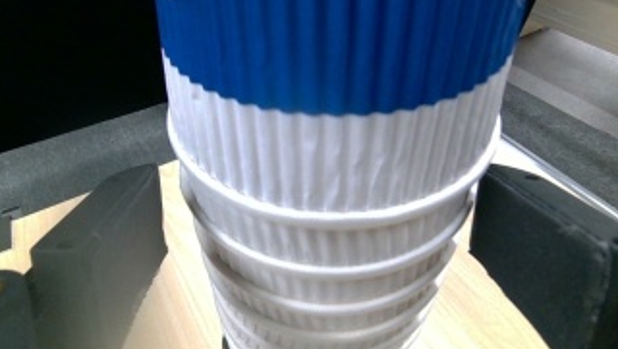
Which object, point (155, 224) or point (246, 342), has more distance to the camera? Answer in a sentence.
Of point (155, 224) and point (246, 342), the camera is farther from point (246, 342).
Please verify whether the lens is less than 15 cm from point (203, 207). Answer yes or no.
Yes
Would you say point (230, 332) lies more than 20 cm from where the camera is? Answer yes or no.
No
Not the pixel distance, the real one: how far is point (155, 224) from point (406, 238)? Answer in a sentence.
Going straight from point (155, 224) to point (406, 238) covers 5.0 cm.
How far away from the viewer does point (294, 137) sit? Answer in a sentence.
The range from the camera to point (294, 137) is 5.7 cm.
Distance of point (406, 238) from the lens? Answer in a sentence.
Point (406, 238) has a depth from the camera of 7.2 cm.
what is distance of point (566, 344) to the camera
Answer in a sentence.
In camera coordinates, point (566, 344) has a depth of 7.7 cm.
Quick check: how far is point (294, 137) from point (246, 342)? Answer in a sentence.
A straight line from point (294, 137) to point (246, 342) would be 6.9 cm long.
